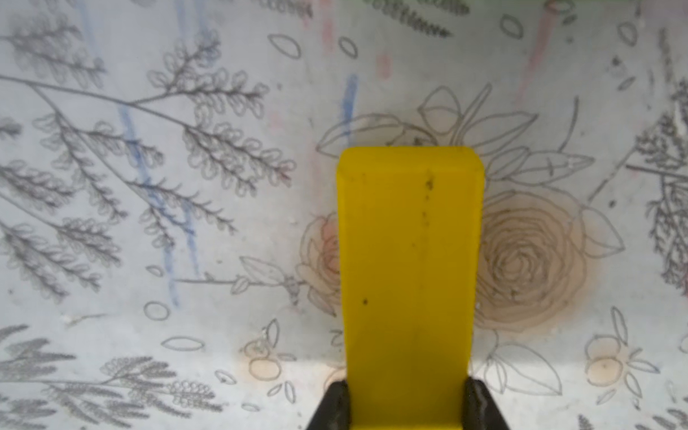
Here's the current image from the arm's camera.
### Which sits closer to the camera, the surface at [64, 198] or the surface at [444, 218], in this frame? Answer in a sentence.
It's the surface at [444, 218].

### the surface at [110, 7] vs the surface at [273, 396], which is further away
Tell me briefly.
Probably the surface at [273, 396].

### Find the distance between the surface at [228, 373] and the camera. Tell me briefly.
Maybe 0.119m.

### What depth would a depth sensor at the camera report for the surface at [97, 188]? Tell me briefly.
Looks like 0.101m.

